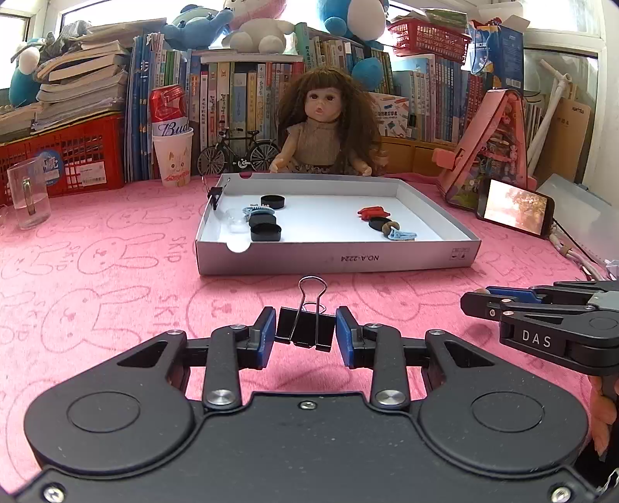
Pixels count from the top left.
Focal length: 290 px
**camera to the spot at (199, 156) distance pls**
around 53.4 cm

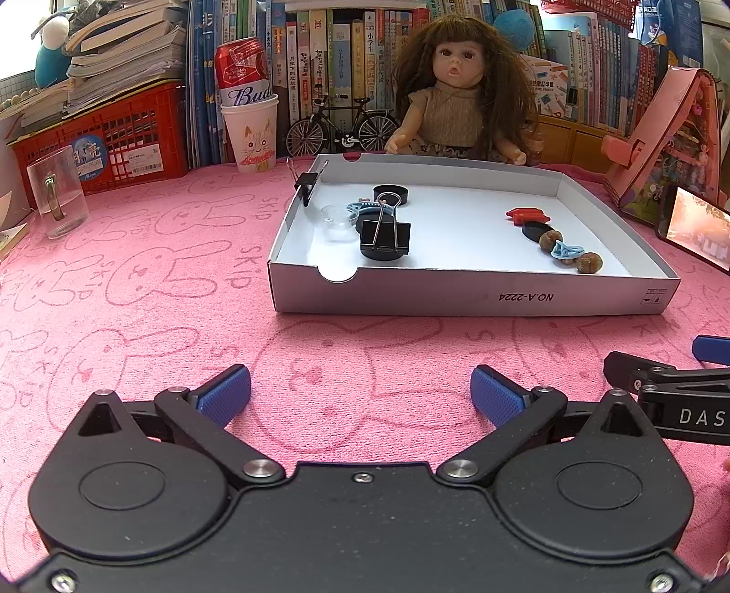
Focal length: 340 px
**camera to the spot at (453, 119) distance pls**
around 38.5 cm

